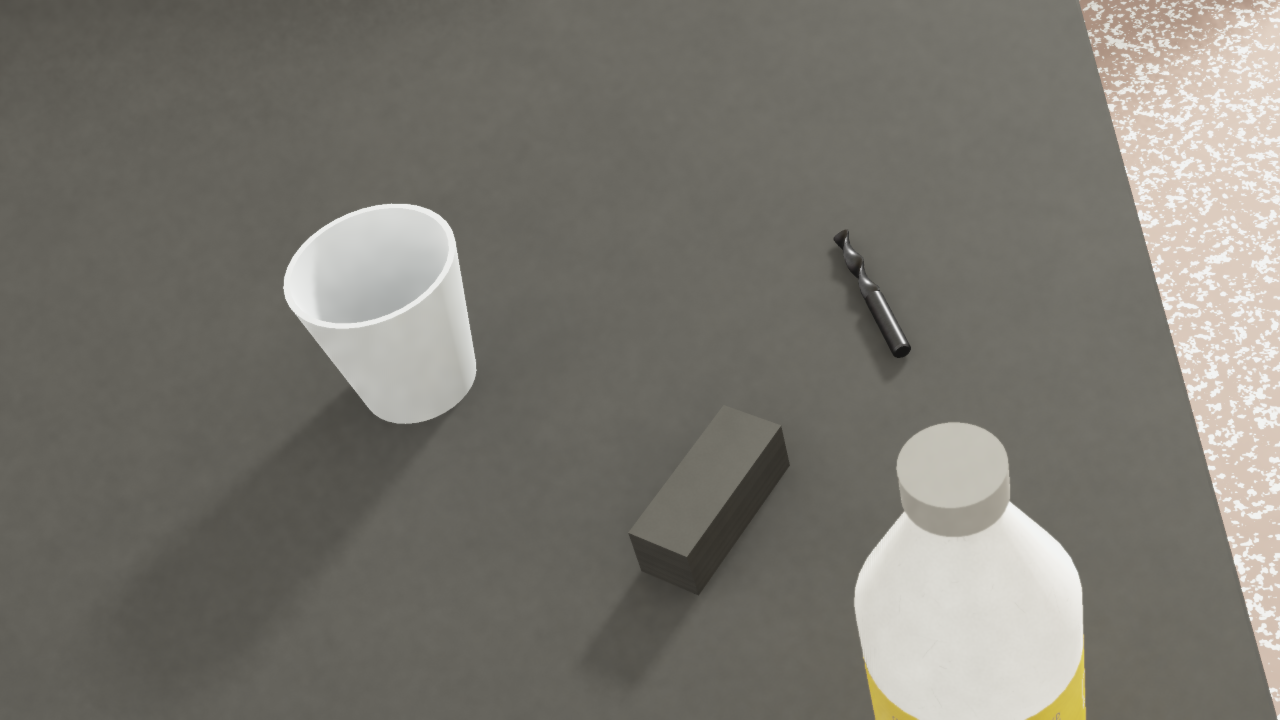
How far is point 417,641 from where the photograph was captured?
0.71 m

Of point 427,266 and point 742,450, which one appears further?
point 427,266

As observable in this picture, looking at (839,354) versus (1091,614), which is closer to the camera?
(1091,614)

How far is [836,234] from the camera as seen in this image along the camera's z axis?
82.4 cm

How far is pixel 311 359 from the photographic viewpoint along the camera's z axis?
848 millimetres

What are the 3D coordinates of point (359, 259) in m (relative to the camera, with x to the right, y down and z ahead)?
(-0.134, -0.048, 0.805)

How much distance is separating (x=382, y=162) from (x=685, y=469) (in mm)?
328

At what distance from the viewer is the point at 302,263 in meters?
0.78

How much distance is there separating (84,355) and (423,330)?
0.773 feet

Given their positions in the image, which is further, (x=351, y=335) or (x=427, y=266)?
(x=427, y=266)

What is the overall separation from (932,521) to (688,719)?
0.768 feet

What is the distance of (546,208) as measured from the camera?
0.89 m

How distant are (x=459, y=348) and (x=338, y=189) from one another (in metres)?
0.20

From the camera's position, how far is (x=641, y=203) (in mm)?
878

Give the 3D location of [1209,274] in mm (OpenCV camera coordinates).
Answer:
(645, -97, 1903)

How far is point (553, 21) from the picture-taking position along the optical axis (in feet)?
3.31

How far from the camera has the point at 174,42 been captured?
1080 millimetres
